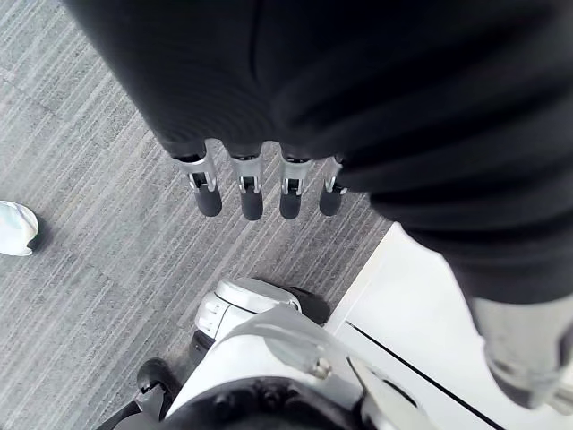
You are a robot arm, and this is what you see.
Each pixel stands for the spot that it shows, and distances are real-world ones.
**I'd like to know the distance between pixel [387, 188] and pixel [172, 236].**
Approx. 24.2 in.

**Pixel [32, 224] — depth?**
Approx. 22.4 in.

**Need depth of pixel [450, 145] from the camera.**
Approx. 2.0 in.

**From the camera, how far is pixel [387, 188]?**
Approx. 2.6 in.

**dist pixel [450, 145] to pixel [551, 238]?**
Approx. 1.0 in.

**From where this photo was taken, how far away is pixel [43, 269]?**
Approx. 22.9 in.

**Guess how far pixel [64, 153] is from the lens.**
Approx. 23.2 in.

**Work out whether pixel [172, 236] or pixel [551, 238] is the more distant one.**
Pixel [172, 236].

